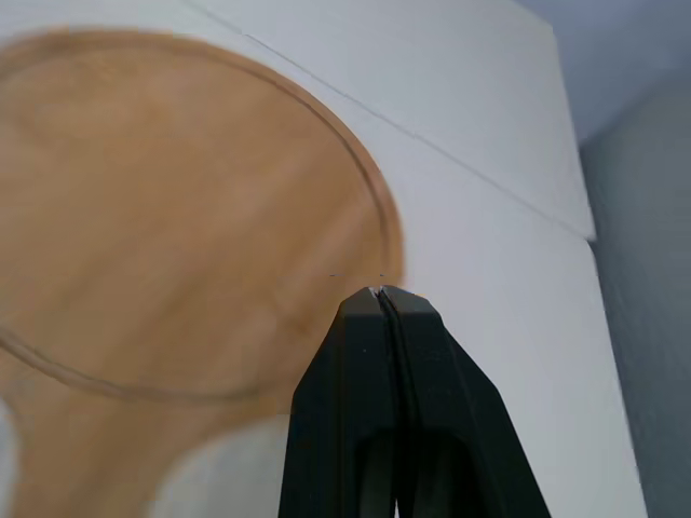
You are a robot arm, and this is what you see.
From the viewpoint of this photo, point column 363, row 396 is 6.1 centimeters away.
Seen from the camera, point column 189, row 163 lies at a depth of 20.5 centimeters.
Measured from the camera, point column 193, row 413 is 15.5 centimeters away.
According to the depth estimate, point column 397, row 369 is 6.7 centimeters from the camera.
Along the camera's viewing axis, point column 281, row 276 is 19.8 centimeters out.
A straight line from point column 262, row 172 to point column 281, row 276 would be 6.1 centimeters long.
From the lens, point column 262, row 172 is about 22.2 centimeters away.
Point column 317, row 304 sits 20.0 centimeters from the camera.
